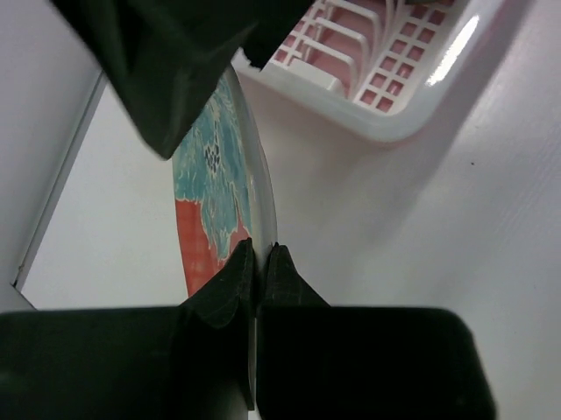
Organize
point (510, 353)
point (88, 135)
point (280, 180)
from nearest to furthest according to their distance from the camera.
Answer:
point (510, 353)
point (280, 180)
point (88, 135)

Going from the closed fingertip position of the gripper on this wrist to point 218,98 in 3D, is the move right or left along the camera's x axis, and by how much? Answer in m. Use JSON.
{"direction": "left", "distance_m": 0.024}

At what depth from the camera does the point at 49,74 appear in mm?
523

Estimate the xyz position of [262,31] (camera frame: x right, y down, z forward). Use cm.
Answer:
(-1.0, -8.5, 16.2)

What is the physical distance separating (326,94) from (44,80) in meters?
0.50

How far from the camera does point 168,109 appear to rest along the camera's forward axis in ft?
0.34

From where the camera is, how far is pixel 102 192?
524mm

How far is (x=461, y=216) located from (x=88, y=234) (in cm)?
52.1

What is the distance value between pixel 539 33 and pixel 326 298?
0.34 m

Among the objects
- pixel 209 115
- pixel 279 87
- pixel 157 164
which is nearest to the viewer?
pixel 209 115

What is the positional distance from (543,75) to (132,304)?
558mm

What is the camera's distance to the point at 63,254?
1.814 ft

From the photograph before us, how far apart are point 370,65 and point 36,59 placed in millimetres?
481

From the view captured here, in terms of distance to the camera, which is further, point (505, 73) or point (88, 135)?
point (88, 135)

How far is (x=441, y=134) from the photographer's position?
0.35 m

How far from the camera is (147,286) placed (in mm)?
484

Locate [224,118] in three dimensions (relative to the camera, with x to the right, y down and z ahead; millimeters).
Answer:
(-28, -44, 164)

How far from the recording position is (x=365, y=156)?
37.7 cm

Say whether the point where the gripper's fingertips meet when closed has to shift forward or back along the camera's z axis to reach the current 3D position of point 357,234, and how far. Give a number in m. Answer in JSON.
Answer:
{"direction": "forward", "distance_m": 0.227}

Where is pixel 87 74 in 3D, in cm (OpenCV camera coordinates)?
(-32.5, -22.4, 56.2)

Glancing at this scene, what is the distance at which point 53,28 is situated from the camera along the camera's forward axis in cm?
49.9

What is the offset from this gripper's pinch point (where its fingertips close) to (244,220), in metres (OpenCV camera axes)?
(-0.011, -0.014, 0.013)

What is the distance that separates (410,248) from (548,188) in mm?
133

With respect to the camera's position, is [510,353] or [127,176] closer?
[510,353]

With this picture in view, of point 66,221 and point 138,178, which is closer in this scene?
point 138,178

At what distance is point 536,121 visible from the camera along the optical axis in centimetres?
31.7

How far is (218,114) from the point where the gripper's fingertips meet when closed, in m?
0.07
